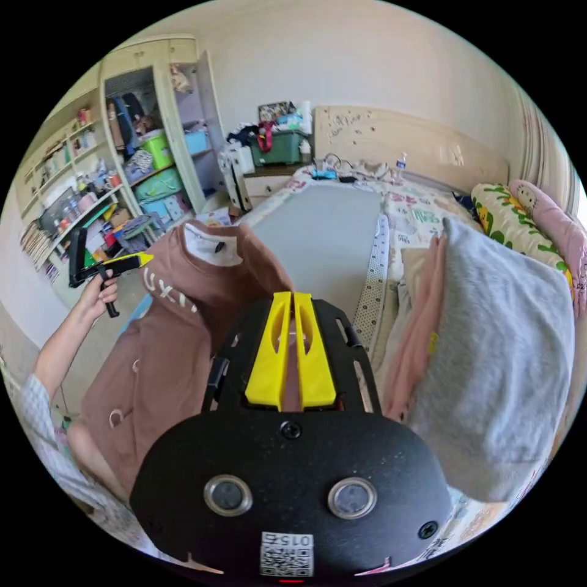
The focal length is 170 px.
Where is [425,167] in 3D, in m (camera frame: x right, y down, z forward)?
(1.126, -1.126, 0.947)

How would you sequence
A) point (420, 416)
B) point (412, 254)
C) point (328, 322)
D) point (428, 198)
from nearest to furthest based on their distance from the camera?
1. point (328, 322)
2. point (420, 416)
3. point (412, 254)
4. point (428, 198)

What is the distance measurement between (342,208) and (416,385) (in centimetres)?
75.0

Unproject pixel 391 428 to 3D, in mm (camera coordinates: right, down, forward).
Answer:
(33, 44, 42)

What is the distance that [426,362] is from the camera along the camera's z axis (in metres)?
0.17

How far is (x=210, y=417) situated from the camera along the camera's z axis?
45 mm

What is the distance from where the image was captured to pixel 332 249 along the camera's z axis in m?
0.51

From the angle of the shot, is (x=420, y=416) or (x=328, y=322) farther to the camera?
(x=420, y=416)

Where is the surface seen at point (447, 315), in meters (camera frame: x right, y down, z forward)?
(0.188, 0.021, 0.160)

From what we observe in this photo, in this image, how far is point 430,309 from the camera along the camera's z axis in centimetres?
19.1

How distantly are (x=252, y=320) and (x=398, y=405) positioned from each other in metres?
0.23

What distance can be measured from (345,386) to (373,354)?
0.28m

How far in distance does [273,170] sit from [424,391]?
1.75m

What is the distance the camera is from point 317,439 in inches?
1.64

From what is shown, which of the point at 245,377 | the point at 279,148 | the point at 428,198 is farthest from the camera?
the point at 279,148

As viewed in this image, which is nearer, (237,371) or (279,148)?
(237,371)

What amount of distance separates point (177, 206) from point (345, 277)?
229.3cm

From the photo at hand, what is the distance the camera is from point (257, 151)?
129.6cm

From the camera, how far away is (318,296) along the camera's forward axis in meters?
0.40

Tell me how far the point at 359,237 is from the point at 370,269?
163mm

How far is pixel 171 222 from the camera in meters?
1.67

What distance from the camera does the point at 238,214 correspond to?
168.6cm

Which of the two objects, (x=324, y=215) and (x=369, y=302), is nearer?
(x=369, y=302)
